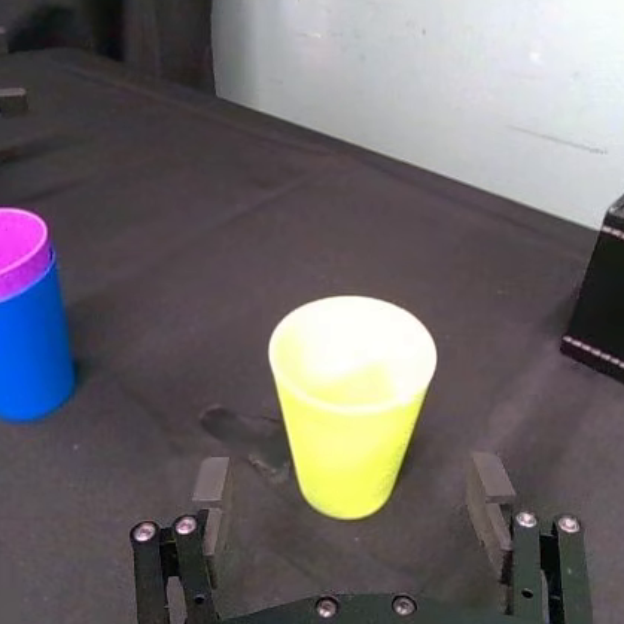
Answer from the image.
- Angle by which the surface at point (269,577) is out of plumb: 90 deg
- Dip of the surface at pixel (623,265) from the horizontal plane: 89 deg
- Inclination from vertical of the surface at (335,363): 4 deg
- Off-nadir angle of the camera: 51 deg
